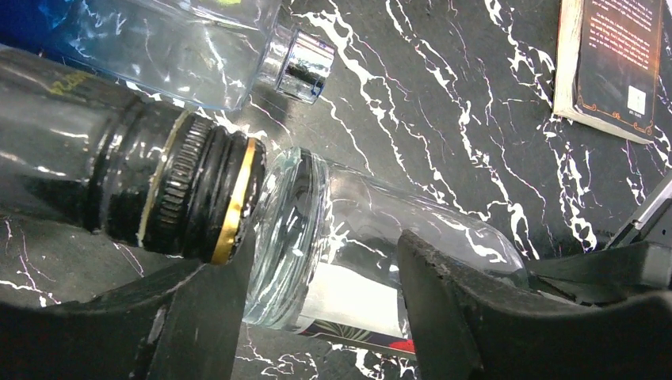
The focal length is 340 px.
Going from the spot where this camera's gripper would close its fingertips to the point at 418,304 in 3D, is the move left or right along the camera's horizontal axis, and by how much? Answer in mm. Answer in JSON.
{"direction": "right", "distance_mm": 32}

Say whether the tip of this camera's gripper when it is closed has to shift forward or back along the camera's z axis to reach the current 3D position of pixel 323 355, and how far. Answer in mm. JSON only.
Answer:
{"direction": "forward", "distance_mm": 87}

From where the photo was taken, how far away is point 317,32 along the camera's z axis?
23.9 cm

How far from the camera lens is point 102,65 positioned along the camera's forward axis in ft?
0.630

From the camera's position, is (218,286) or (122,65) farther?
(122,65)

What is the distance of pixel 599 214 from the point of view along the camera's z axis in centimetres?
34.3

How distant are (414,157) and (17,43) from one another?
25.2 centimetres

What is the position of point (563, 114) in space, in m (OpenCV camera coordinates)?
(0.219, -0.074, 0.318)

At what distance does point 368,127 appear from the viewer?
0.252 meters

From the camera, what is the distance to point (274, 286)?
0.144 m

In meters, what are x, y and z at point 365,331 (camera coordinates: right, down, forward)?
(0.016, 0.063, 0.155)

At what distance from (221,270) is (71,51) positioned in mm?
170

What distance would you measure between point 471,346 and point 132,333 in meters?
0.065

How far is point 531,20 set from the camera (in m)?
0.314

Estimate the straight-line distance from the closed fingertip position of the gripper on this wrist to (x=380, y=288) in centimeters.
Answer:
3.6

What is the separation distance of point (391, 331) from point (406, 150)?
146 millimetres

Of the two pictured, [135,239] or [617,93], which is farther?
[617,93]

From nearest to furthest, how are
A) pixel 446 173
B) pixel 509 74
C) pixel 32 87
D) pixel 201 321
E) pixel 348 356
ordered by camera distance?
pixel 32 87
pixel 201 321
pixel 348 356
pixel 446 173
pixel 509 74

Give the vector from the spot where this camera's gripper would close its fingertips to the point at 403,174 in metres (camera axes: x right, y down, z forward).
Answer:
(0.059, -0.032, 0.113)

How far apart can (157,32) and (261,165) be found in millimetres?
186

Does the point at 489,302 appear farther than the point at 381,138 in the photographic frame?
No

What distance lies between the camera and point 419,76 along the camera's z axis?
26.9 centimetres

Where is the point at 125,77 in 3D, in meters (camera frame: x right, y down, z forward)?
(-0.118, -0.067, 0.197)

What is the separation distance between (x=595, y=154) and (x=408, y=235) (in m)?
0.324

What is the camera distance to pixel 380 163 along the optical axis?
25.5 cm

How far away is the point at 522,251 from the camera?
0.304 metres

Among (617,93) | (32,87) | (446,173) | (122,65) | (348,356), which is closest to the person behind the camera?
(32,87)
